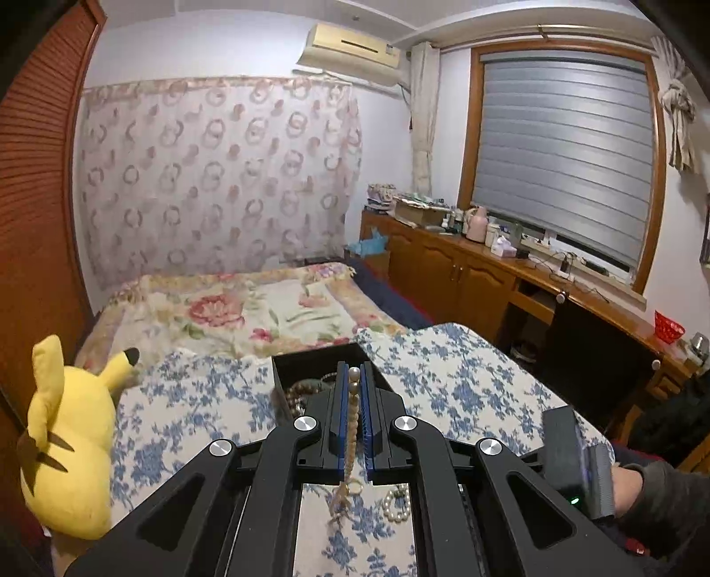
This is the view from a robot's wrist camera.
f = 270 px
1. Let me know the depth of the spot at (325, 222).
2.23 m.
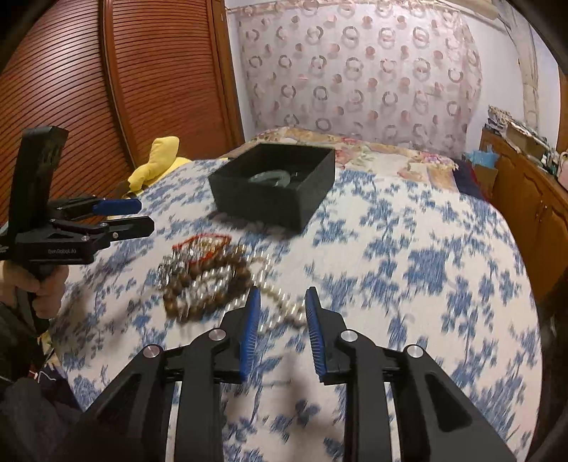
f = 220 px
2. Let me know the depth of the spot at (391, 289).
0.18 m.
